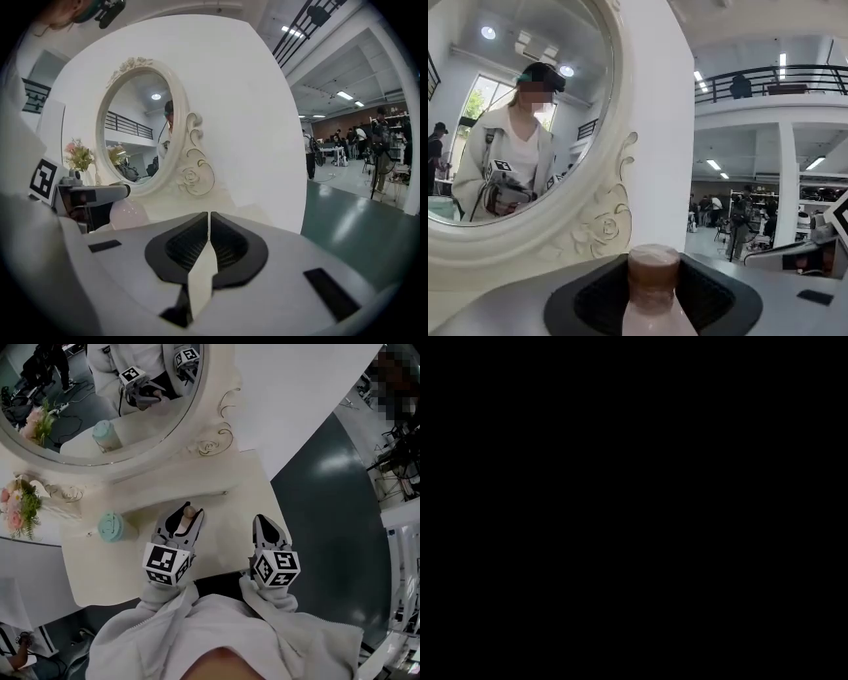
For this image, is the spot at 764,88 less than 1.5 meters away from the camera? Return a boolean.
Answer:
false
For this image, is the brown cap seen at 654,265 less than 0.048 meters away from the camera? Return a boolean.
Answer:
false
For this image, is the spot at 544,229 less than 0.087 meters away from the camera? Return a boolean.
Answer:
false
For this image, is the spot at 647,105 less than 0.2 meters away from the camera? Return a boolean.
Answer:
false
